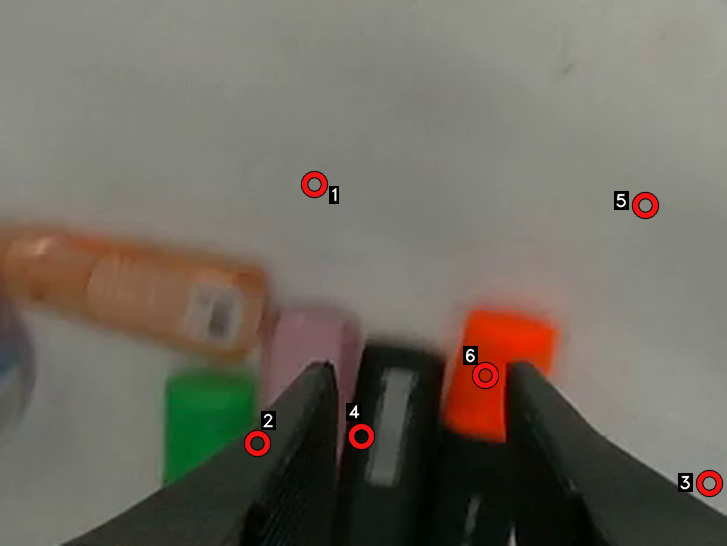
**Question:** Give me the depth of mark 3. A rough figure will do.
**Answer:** 268 mm

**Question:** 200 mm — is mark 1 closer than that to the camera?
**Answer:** no

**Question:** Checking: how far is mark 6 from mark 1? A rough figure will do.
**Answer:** 71 mm

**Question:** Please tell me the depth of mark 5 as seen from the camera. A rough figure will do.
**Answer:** 251 mm

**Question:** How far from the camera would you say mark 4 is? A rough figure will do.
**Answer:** 262 mm

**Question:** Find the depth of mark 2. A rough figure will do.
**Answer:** 109 mm

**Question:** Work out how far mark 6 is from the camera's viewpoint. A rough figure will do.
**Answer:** 251 mm

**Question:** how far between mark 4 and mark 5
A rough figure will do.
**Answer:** 102 mm

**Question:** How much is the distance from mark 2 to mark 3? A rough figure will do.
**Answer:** 201 mm

